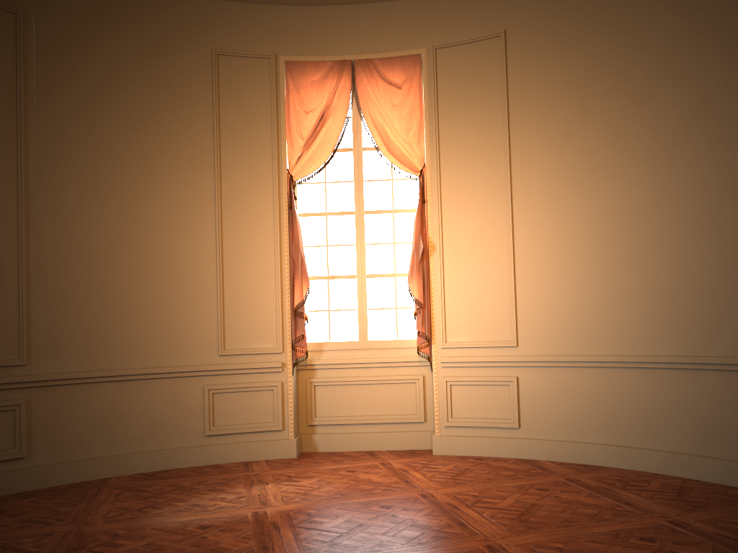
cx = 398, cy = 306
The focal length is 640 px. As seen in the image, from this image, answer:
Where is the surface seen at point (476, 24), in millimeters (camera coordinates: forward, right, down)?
(5802, 710, -2555)

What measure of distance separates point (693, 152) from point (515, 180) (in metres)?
1.48

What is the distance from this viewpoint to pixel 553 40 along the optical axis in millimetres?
5452

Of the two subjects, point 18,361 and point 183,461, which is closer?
point 18,361

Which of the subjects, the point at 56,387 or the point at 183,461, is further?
the point at 183,461

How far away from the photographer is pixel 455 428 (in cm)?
579

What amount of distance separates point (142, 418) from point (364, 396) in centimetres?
199

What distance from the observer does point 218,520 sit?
13.0 feet

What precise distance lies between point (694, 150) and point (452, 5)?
264cm

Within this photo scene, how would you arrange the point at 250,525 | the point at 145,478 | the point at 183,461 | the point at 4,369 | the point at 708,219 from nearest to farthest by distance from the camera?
the point at 250,525, the point at 708,219, the point at 4,369, the point at 145,478, the point at 183,461

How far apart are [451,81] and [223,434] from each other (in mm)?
3839

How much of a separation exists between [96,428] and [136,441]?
338 millimetres

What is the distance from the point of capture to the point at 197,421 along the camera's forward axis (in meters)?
5.69

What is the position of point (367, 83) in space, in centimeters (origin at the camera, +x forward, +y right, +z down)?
(607, -30, -212)

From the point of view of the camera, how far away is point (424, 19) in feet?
19.6

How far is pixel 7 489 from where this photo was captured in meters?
4.81

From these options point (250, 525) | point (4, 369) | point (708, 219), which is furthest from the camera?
point (4, 369)

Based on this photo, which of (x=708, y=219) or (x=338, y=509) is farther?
(x=708, y=219)

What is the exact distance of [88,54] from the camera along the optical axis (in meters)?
5.39

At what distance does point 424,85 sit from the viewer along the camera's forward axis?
5.95 metres

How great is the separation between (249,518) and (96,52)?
4.11 metres

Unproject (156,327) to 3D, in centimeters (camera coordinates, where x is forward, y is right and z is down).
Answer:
(558, -211, 19)

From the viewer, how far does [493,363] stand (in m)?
5.65
